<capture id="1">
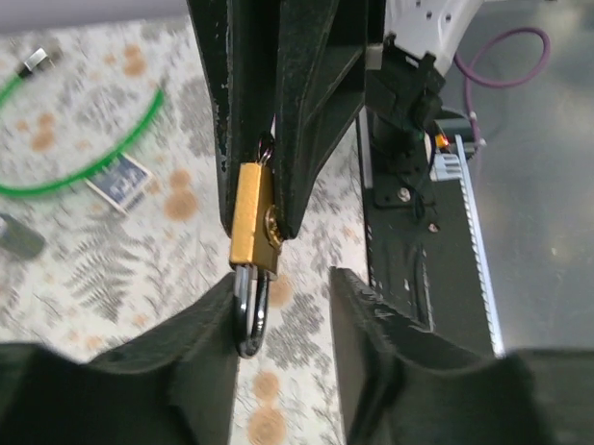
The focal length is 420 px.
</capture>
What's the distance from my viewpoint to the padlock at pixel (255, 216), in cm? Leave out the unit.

12

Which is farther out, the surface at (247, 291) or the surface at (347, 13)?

surface at (347, 13)

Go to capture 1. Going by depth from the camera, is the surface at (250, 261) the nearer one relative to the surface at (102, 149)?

yes

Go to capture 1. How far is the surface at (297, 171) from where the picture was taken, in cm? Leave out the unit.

13

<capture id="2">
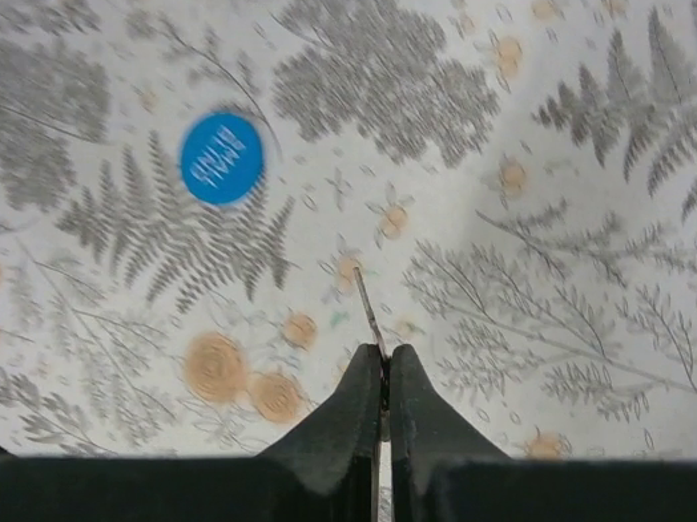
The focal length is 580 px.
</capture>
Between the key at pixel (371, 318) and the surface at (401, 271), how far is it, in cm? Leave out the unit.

3

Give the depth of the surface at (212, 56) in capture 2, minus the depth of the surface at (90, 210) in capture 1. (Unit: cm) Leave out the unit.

-23

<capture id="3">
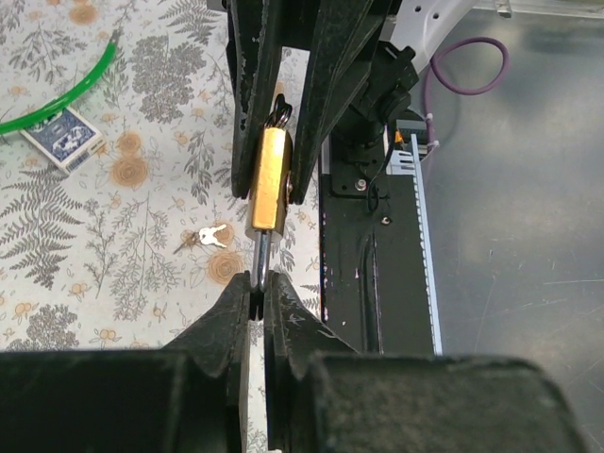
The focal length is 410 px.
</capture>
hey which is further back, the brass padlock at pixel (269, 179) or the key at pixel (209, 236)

key

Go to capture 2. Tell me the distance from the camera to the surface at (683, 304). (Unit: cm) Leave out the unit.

25

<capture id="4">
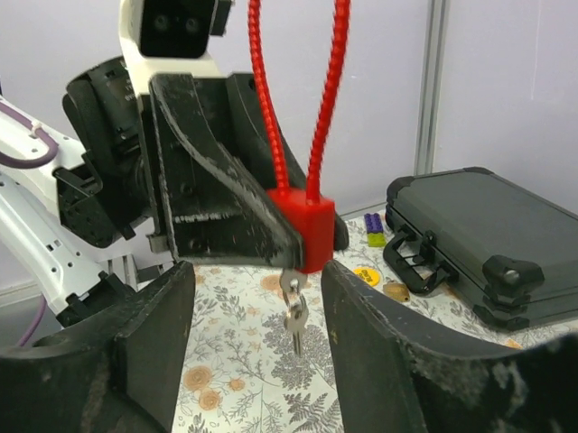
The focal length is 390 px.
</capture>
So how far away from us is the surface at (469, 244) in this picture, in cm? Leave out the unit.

57

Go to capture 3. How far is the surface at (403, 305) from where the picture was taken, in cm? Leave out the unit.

47

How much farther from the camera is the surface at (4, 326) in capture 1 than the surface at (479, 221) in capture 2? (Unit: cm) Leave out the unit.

22

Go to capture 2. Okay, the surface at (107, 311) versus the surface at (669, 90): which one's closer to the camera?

surface at (669, 90)

